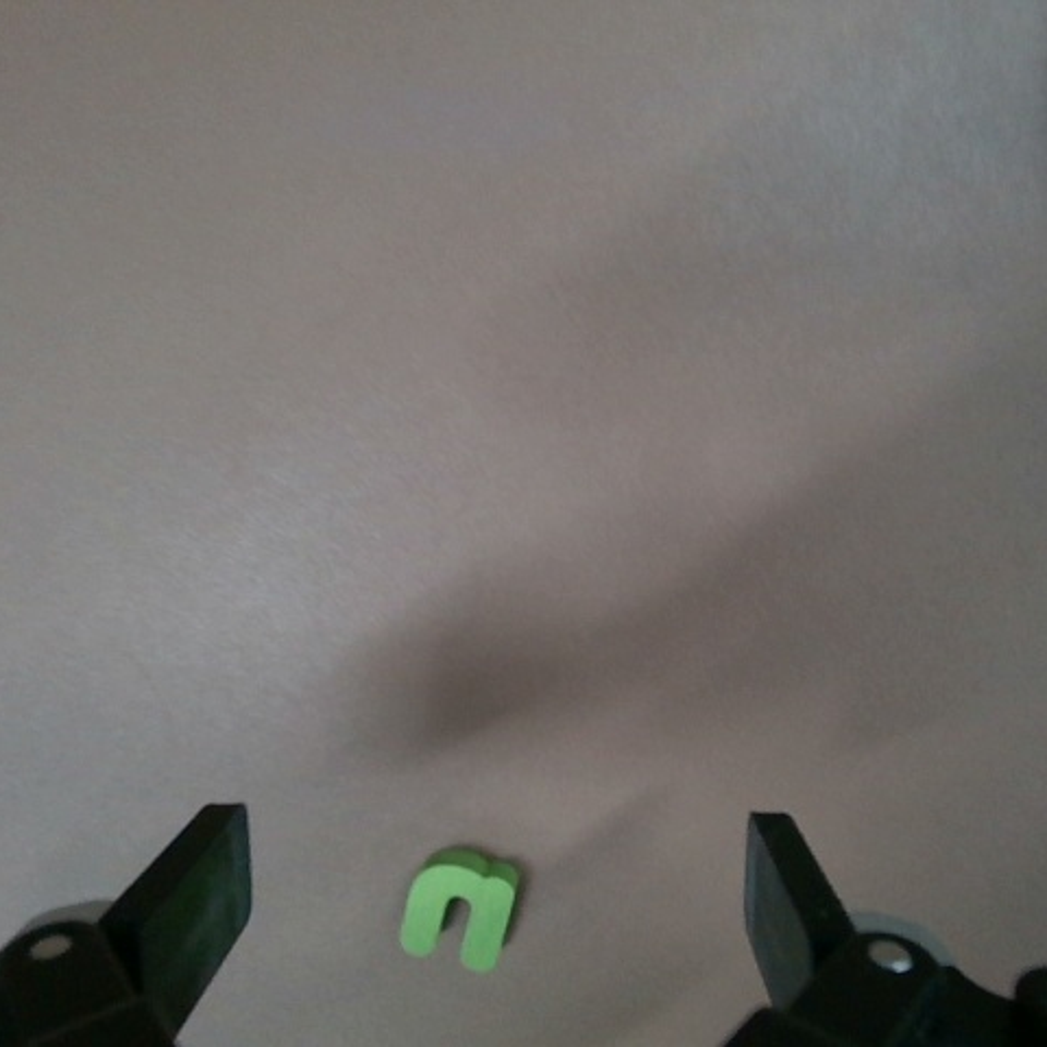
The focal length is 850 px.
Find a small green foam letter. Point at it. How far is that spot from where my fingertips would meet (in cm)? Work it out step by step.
Where the fingertips would meet: pixel (499, 852), depth ≈ 16.4 cm
Small green foam letter: pixel (480, 882), depth ≈ 19.2 cm
Ahead = object depth − fingertip depth = 19.2 − 16.4 = 2.8 cm
Right of the fingertips ≈ -0.6 cm
Down from the fingertips ≈ 1.7 cm
Total distance = √(ahead² + right² + down²) = √(2.8² + (-0.6)² + 1.7²) = 3.3 cm
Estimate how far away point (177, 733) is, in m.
0.199
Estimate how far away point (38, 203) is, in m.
0.185
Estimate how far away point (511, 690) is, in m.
0.194
